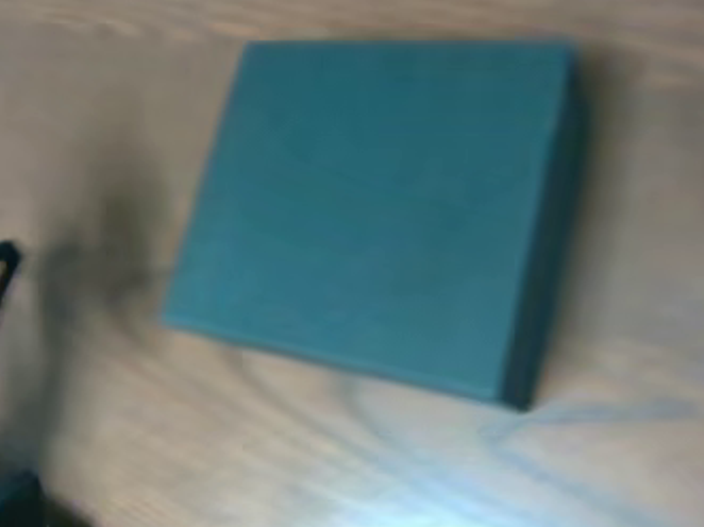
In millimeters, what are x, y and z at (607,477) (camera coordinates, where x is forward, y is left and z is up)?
(355, -134, -112)

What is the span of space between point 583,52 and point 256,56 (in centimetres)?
20.3

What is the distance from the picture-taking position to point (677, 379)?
1.160 ft

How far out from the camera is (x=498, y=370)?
0.31 meters

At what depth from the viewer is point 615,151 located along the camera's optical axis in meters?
0.40

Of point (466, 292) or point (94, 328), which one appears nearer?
point (466, 292)

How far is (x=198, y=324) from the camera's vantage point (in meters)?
0.39

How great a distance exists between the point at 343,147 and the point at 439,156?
5.6cm

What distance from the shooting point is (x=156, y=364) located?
49.9cm

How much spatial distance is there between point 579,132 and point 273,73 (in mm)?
183

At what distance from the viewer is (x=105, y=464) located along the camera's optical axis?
0.49 meters

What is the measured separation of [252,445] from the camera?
448 mm

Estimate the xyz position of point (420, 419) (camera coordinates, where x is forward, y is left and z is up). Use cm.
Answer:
(40.6, -4.0, -9.2)

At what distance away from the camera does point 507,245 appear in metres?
0.33

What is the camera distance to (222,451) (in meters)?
0.46

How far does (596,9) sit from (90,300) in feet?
1.38

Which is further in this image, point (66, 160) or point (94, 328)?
point (66, 160)

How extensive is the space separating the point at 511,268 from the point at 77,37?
500 millimetres

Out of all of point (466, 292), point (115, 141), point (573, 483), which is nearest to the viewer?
point (466, 292)

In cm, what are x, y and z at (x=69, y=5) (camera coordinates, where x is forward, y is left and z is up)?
(65.6, 26.6, 24.4)

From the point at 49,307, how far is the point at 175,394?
15.1cm

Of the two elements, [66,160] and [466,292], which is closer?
[466,292]

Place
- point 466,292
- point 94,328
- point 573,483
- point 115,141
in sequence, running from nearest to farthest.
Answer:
point 466,292 < point 573,483 < point 94,328 < point 115,141
